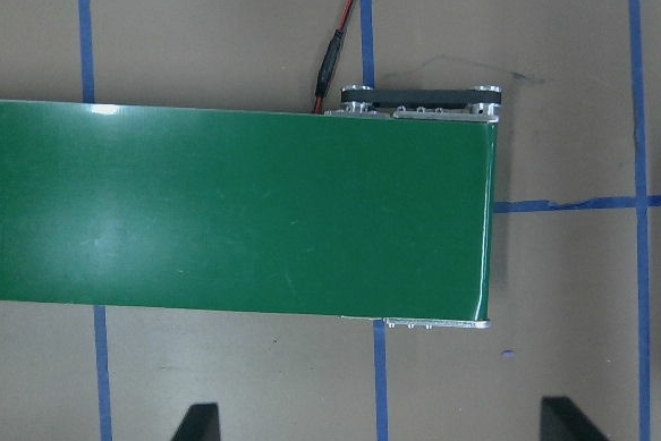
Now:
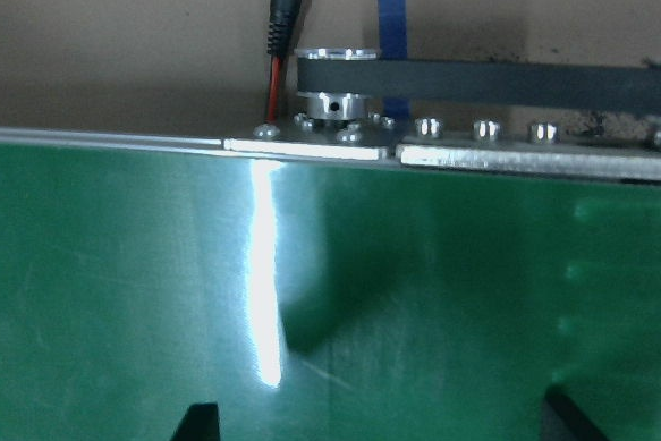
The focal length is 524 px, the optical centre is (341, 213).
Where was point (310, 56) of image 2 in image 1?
[351, 88]
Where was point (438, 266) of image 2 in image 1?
[408, 155]
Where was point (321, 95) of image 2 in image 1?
[355, 103]
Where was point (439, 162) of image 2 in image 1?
[409, 117]
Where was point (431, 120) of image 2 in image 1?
[403, 107]
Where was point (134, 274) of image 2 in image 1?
[281, 168]
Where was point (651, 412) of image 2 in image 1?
[481, 203]
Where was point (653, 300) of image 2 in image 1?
[477, 162]
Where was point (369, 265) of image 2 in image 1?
[383, 157]
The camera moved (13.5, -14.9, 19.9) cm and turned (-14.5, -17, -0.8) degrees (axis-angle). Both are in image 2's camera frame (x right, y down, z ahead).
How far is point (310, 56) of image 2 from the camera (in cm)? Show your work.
Same point in image 1: (351, 88)
Lens distortion: small
Without the rotation = (351, 88) rotated by (14.5, 17, 0.8) degrees = (526, -76)
Shift in x = 526 - 310 = 216 px
Pixels from centre = 526 - 341 = 185 px
Depth = (focal length * move right - pixels from centre * move ahead) / shift = (524 * 13.5 - 185 * 19.9) / 216 = (7074 - 3681.5) / 216 = 3392.5 / 216 = 15.7 cm
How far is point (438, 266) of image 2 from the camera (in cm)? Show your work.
Same point in image 1: (408, 155)
Lens distortion: small
Without the rotation = (408, 155) rotated by (14.5, 17, 0.8) degrees = (591, 3)
Shift in y = 3 - 266 = -263 px
Pixels from centre = 3 - 213 = -210 px
Depth = (focal length * move down - pixels from centre * move ahead) / shift = (524 * (-14.9) - (-210) * 19.9) / (-263) = (-7807.6 - (-4179)) / (-263) = -3628.6 / (-263) = 13.8 cm
